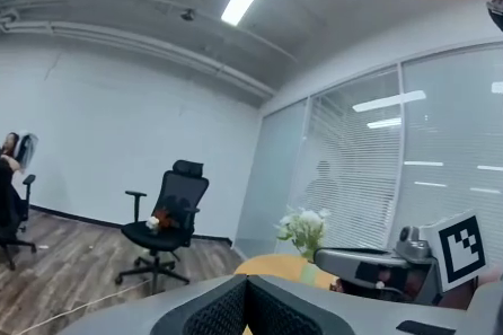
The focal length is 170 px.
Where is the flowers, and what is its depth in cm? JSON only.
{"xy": [303, 230], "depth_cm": 56.5}
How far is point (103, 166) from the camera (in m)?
2.082
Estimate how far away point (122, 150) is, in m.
2.178
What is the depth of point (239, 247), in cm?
266.3
